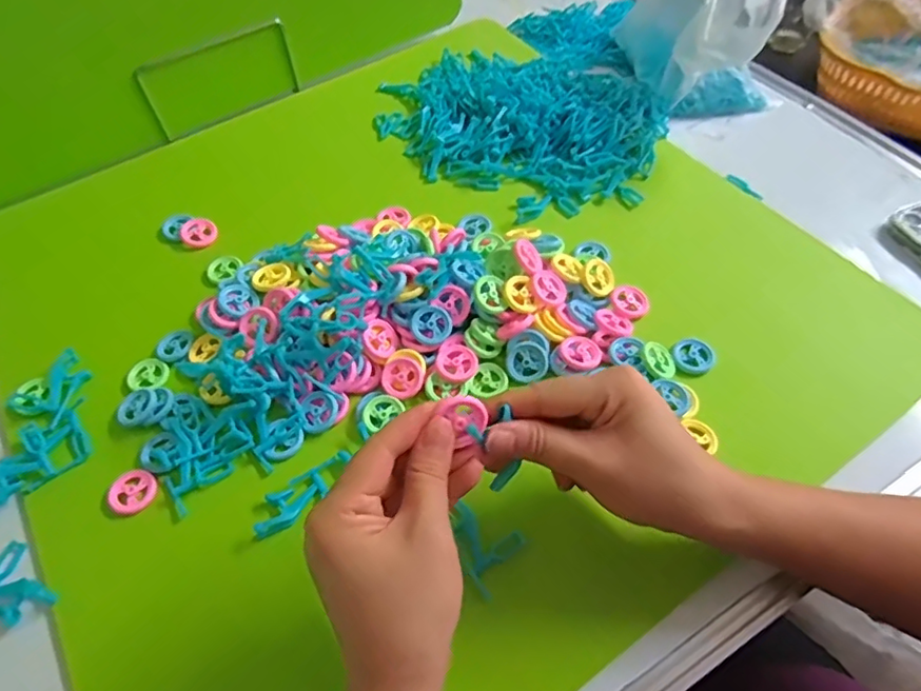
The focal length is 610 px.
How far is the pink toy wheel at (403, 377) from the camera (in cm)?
43.5
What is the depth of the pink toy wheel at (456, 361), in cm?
43.9
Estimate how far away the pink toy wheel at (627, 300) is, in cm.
47.4
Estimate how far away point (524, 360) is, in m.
0.440
